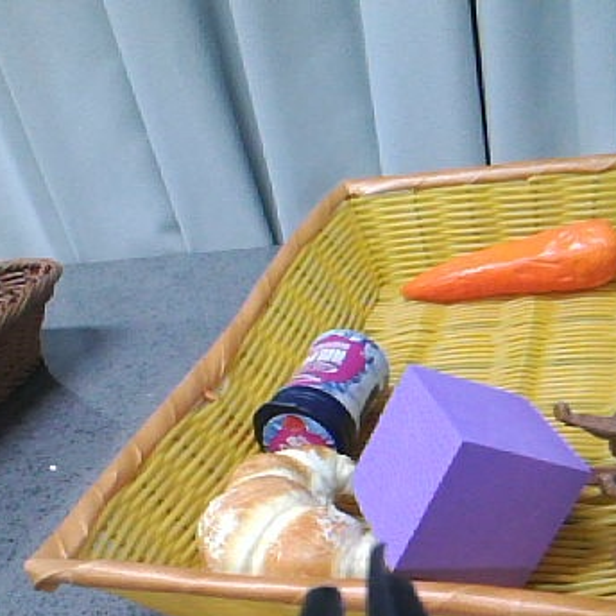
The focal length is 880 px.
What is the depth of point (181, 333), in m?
0.652
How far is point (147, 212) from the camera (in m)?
0.796
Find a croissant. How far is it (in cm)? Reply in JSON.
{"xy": [276, 520], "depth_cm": 34.0}
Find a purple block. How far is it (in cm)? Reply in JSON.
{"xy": [468, 482], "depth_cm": 31.1}
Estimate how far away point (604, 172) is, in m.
0.559
